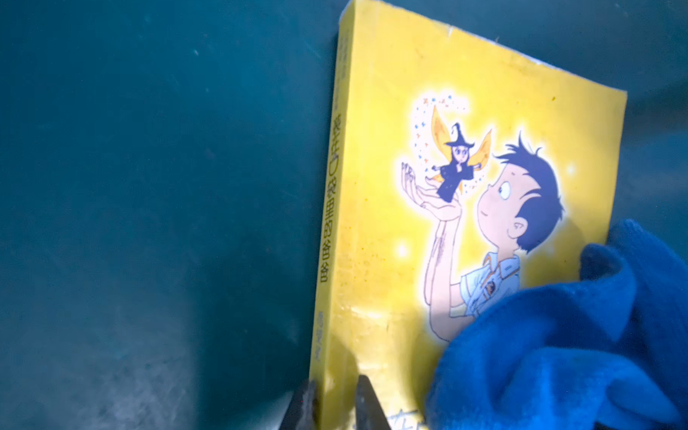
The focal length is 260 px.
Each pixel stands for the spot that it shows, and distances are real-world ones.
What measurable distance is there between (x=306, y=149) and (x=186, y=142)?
0.133ft

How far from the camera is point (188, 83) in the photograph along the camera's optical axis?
8.5cm

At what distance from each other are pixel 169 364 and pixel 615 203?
0.253 metres

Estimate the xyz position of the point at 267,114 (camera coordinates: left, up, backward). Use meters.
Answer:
(0.028, 0.034, -0.094)

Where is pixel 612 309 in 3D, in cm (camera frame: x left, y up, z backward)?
(-11.9, -3.9, -11.5)

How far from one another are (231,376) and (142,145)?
0.079 m

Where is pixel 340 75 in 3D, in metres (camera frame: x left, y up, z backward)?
(0.002, 0.047, -0.095)

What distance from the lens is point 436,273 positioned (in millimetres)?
103

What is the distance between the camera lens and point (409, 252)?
0.099m

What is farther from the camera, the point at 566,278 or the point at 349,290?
the point at 566,278

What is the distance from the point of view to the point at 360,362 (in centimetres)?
8.7

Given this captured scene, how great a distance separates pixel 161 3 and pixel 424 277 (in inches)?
5.00

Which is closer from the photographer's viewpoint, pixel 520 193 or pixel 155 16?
pixel 155 16

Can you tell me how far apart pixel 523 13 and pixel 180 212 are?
0.189 m

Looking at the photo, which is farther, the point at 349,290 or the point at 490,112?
the point at 490,112

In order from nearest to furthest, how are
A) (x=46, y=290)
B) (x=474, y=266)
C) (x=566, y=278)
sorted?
1. (x=46, y=290)
2. (x=474, y=266)
3. (x=566, y=278)

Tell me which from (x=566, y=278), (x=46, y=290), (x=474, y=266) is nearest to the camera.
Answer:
(x=46, y=290)

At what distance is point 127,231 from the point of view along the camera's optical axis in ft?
0.259

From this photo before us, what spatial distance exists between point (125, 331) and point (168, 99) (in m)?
0.071

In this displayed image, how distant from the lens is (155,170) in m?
0.082

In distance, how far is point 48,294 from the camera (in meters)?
0.073

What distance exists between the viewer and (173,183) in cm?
8.3

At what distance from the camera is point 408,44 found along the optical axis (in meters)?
0.097
